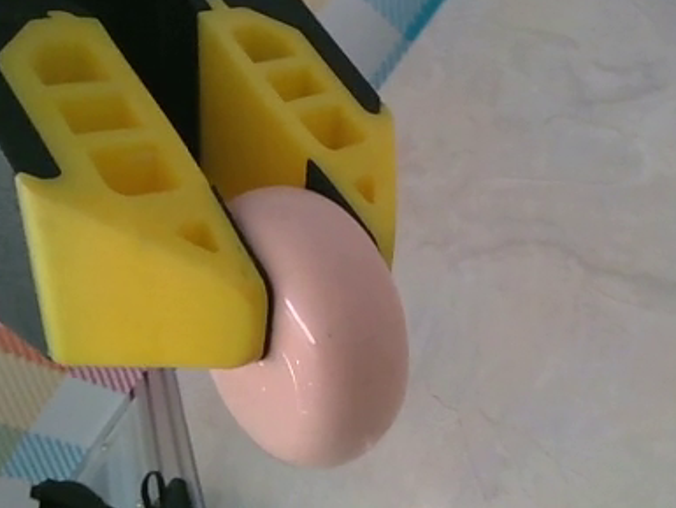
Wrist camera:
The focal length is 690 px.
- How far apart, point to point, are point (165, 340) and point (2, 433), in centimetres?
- 79.9 centimetres.
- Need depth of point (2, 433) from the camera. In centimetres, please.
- 79.9 centimetres.
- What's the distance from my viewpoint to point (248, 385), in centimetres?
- 11.5 centimetres.
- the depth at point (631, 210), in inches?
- 15.1 inches.
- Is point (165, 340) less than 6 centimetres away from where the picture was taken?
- No.
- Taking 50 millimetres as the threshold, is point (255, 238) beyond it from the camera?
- Yes.
